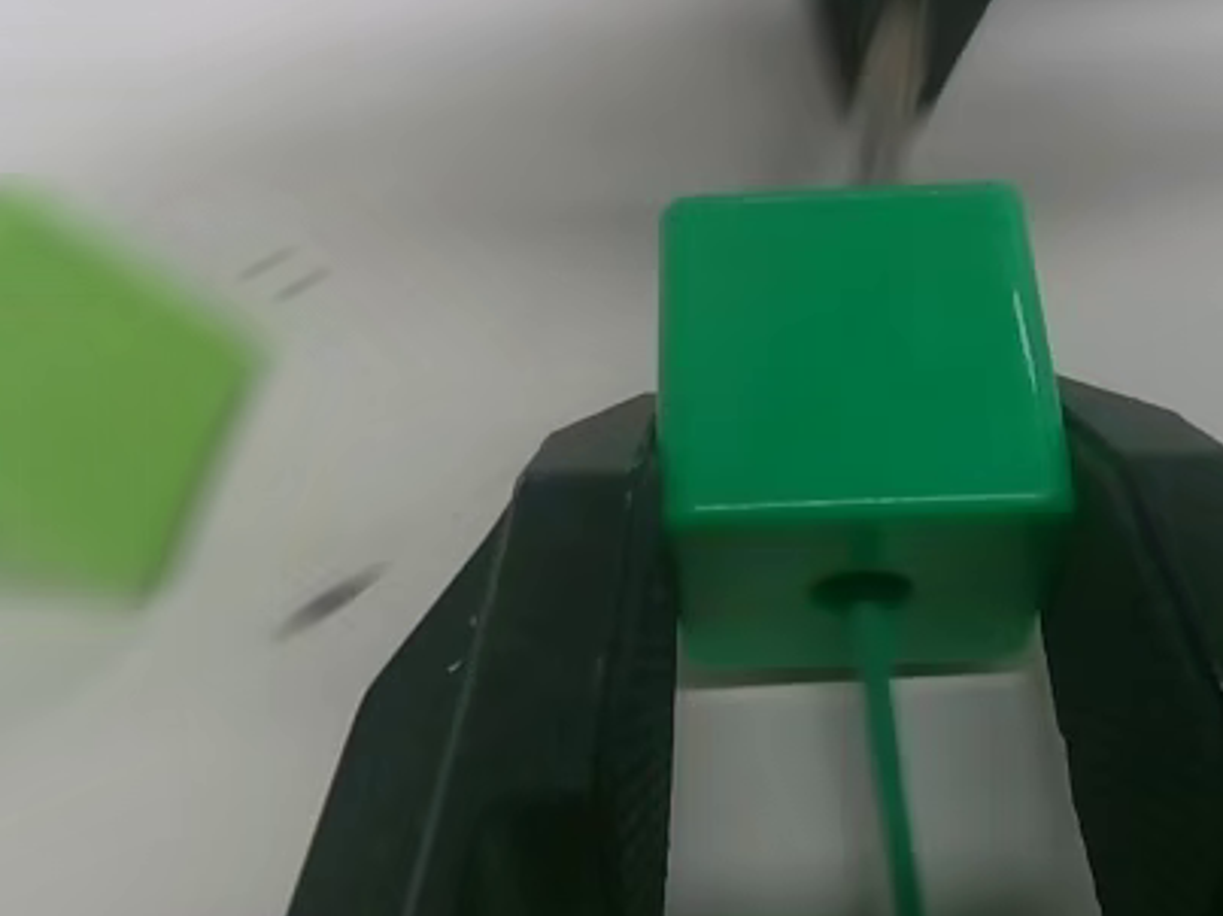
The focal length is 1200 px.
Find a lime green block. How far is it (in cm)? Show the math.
Pixel: (860, 401)
Edge pixels: (659, 433), (1059, 421)
Size in pixels = sqrt((1059 - 659)^2 + (433 - 421)^2) = 400 px
Physical size: about 2.7 cm
Depth = focal length * physical size / size in pixels = 1200 * 2.7 / 400 = 8.1 cm
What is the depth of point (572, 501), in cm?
7.5
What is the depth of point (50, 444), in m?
0.106
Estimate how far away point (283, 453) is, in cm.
12.2
